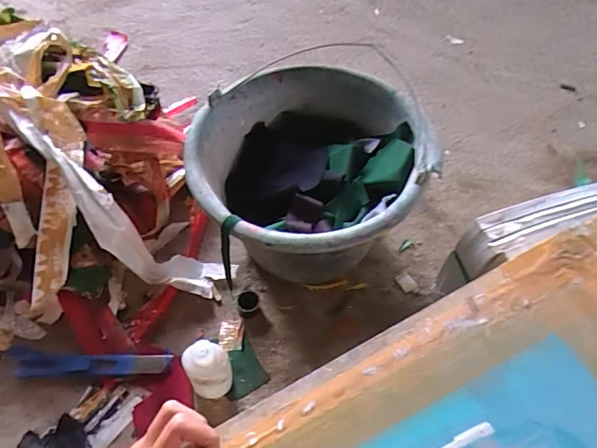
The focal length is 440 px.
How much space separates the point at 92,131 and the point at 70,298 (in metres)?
0.189

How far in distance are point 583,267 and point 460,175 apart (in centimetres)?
32.2

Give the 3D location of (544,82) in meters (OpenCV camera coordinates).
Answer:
(0.417, -0.239, 0.750)

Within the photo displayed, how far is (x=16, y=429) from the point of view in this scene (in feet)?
1.373

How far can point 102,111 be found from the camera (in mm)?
500

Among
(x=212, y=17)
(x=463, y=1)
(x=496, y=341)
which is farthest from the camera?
(x=463, y=1)

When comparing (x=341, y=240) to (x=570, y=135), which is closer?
(x=341, y=240)

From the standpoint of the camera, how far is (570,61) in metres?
0.797

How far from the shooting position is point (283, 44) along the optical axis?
809mm

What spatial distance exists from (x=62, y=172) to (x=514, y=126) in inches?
24.71

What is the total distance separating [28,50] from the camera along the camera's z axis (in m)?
0.474

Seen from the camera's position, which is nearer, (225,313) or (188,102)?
(225,313)

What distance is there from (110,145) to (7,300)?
200mm

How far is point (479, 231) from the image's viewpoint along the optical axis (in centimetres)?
39.7

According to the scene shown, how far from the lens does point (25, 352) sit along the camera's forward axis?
455 millimetres

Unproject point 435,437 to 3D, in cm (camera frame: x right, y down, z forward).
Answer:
(9.2, 14.4, 29.8)

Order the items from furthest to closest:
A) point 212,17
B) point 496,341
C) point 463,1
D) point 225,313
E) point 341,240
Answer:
point 463,1
point 212,17
point 225,313
point 341,240
point 496,341

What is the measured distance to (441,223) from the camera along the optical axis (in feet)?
1.885

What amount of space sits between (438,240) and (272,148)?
0.237m

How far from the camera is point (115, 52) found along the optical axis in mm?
780

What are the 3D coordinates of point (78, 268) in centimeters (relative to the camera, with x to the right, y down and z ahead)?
(-24.0, 4.9, 48.2)

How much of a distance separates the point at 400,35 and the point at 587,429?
737mm

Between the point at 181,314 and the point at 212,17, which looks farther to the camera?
the point at 212,17
